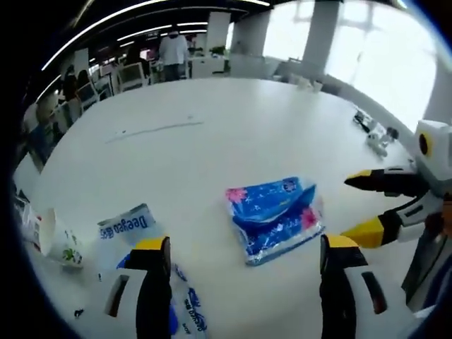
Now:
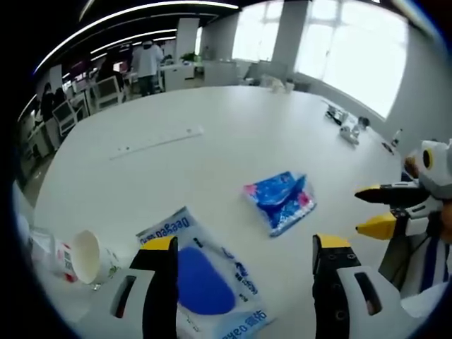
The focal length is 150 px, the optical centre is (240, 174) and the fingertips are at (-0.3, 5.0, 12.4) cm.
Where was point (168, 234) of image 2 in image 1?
[124, 230]
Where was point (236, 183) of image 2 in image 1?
[221, 186]
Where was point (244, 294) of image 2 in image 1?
[187, 326]
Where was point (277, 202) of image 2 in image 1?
[265, 219]
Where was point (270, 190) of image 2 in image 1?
[264, 200]
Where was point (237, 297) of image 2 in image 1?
[180, 326]
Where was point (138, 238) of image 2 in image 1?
[99, 227]
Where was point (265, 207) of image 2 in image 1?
[245, 225]
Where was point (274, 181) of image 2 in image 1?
[273, 187]
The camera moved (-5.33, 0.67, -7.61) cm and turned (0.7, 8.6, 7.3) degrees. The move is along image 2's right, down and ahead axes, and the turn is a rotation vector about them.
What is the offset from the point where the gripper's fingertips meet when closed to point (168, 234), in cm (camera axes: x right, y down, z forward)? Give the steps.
Match in image 1: (124, 230)
Lens distortion: too large to triangulate
Depth by eye: about 19.7 cm
Right of the camera: about -11.0 cm
Down from the camera: about 9.1 cm
Offset = (right, down, depth) - fingertips = (-11.0, 9.1, 19.7) - (-0.3, 5.0, 12.4) = (-10.7, 4.1, 7.3) cm
If I closed now, would that point be between the fingertips? no
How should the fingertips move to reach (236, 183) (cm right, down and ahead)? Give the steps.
Match in image 1: (221, 186)
Lens distortion: small
Without the rotation = (221, 186) rotated by (-0.7, -8.6, -7.3) degrees = (199, 192)
Parallax in x = 199 - 236 = -37 px
Pixels from centre = 199 - 240 = -41 px
Depth = (focal length * move right - pixels from centre * move ahead) / parallax = (150 * (-5.33) - (-41) * (-7.61)) / (-37) = (-799.5 - 312.01) / (-37) = -1111.51 / (-37) = 30.0 cm
Right of the camera = (x - centre x) * depth / focal length = (236 - 240) * 30.0 / 150 = -0.8 cm
Down from the camera = (y - centre y) * depth / focal length = (183 - 174) * 30.0 / 150 = 1.8 cm
Offset = (right, down, depth) - fingertips = (-0.8, 1.8, 30.0) - (-0.3, 5.0, 12.4) = (-0.5, -3.2, 17.6) cm
If I closed now, would that point be between the fingertips? no
